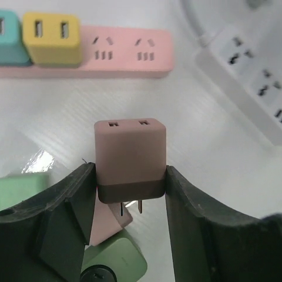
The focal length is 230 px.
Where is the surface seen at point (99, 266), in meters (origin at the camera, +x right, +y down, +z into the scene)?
(-0.038, 0.114, 0.207)

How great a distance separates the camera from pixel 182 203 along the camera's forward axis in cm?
8.5

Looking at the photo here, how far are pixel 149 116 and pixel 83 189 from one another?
16.0 cm

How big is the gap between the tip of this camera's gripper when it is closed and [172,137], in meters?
0.120

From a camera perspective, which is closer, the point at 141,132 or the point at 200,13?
the point at 141,132

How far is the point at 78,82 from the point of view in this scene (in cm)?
23.8

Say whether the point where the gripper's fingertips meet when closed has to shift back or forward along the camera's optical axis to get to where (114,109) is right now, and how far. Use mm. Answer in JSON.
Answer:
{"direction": "forward", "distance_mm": 97}

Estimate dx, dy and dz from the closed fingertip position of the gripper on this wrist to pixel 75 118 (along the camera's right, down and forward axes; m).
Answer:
(-0.061, -0.041, 0.086)

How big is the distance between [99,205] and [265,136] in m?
0.221

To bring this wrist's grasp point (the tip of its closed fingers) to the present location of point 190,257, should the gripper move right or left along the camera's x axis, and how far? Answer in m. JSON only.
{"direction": "right", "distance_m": 0.022}

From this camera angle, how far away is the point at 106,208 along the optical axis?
0.212 metres

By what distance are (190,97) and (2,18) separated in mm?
192

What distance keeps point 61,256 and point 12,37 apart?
0.493 feet

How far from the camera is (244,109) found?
27.8 centimetres

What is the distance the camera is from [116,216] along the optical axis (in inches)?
8.44

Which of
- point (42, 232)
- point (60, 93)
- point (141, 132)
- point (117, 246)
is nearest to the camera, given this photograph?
point (42, 232)

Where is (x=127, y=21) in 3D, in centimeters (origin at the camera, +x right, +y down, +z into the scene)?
(-1.5, -13.2, 25.4)

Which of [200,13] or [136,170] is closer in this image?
[136,170]

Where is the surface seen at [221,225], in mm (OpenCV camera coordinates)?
(16, 17, 46)

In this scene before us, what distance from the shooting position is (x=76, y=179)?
0.363 feet

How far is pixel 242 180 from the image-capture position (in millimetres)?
280

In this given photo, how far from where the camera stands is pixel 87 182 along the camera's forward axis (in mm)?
116

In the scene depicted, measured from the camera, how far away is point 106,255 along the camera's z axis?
0.687 feet

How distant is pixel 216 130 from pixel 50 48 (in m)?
0.197

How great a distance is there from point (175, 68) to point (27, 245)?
0.246m

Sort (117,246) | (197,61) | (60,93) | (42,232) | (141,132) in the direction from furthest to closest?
(197,61), (60,93), (117,246), (141,132), (42,232)
